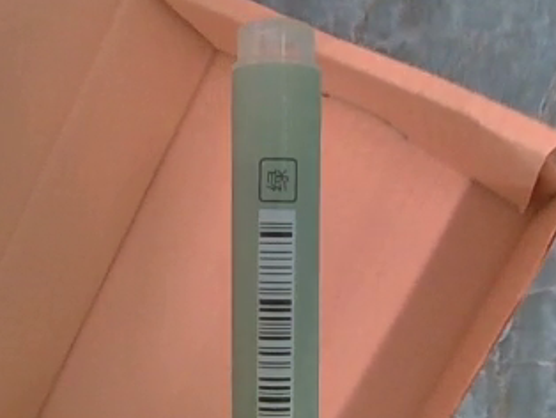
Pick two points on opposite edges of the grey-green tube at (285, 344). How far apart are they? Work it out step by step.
Physical size ≈ 1.0 cm
Edges: (232, 344), (317, 344)
Size in pixels = 317 - 232 = 85 px
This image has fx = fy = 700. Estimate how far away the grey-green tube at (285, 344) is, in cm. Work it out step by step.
Depth = focal length * physical size / size in pixels = 700 * 1.0 / 85 = 8.2 cm
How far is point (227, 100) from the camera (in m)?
0.200
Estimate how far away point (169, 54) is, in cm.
18.7
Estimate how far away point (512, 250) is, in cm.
17.1
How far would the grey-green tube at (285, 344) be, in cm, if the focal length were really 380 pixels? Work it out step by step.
Depth = focal length * physical size / size in pixels = 380 * 1.0 / 85 = 4.5 cm
